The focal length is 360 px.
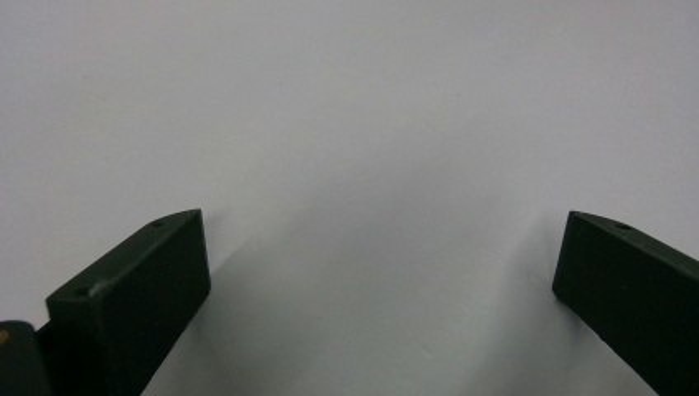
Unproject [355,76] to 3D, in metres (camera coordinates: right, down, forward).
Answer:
(0.002, -0.045, 0.133)

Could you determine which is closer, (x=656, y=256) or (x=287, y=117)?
(x=656, y=256)

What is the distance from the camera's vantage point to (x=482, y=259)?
0.102m

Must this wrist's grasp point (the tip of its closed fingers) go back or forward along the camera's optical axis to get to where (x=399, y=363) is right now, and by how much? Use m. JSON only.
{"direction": "back", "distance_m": 0.024}

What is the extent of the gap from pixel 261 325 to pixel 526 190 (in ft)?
0.289

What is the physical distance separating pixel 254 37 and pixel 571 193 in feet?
0.423

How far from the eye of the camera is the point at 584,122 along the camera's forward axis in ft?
0.403

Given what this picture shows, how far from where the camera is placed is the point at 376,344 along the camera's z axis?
92 mm

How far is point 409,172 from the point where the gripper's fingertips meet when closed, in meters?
0.018

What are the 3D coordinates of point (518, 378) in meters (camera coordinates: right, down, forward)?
(0.042, 0.045, 0.088)

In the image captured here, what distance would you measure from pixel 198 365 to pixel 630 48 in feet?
0.609

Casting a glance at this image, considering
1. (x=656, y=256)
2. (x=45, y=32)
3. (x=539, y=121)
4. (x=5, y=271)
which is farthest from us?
(x=45, y=32)

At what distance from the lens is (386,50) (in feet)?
0.457

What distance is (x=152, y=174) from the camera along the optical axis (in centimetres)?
11.5

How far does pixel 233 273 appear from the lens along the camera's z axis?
10.1 cm

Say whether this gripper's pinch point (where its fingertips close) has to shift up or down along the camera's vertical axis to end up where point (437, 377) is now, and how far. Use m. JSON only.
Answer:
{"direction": "down", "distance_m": 0.037}

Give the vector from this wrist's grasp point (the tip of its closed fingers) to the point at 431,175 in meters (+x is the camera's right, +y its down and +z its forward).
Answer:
(0.016, -0.015, 0.000)

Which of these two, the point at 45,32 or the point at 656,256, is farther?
the point at 45,32

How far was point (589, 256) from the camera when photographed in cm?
7.6

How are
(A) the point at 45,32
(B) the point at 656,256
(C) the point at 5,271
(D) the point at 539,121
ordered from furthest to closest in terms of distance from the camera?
1. (A) the point at 45,32
2. (D) the point at 539,121
3. (C) the point at 5,271
4. (B) the point at 656,256

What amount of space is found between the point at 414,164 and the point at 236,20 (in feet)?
0.322

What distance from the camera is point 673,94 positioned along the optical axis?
0.420 ft

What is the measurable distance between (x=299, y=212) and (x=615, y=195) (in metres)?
0.098

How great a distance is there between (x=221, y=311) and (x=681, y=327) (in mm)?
98

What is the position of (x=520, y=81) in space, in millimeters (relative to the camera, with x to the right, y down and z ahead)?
(63, -43, 131)

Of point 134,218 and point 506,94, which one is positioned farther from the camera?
point 506,94

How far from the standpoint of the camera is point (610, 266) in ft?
0.233
